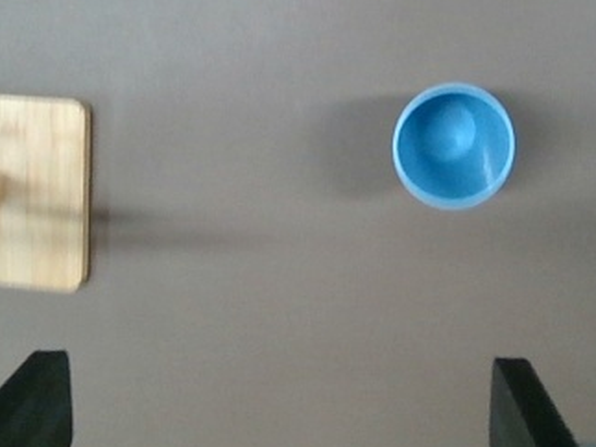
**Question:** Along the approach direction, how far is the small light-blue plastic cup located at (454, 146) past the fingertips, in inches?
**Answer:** It's 16.0 in.

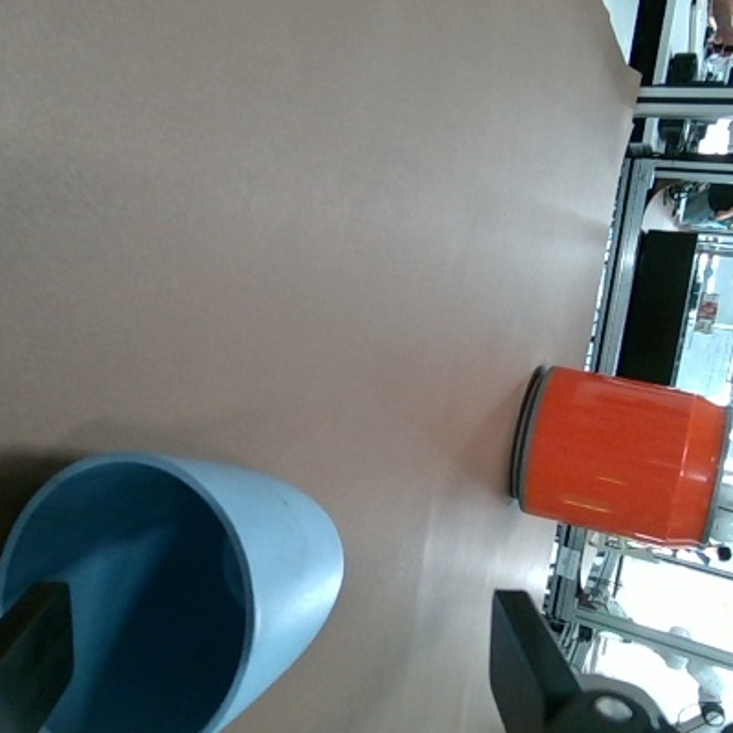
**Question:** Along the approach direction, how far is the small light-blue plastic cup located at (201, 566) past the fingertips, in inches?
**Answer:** It's 3.6 in.

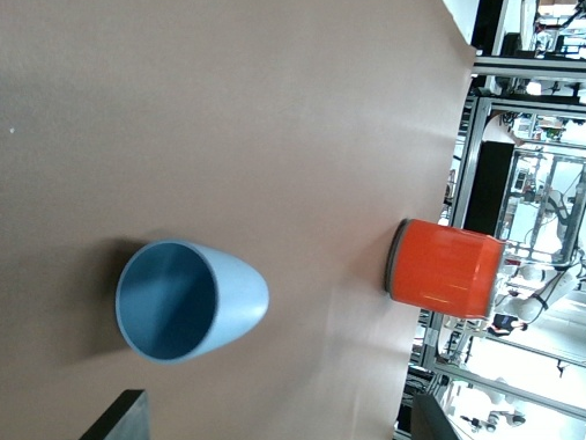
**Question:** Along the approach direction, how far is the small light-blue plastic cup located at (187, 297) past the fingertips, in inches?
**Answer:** It's 6.9 in.

